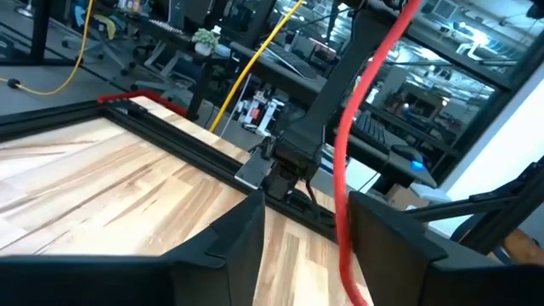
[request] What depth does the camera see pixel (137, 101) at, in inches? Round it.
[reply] About 26 in
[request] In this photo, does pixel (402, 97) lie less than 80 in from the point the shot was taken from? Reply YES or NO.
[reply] NO
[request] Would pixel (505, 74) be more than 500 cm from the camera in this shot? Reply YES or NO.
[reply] NO
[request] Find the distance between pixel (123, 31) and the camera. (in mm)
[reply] About 2879 mm
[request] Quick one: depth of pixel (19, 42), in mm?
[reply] About 2307 mm
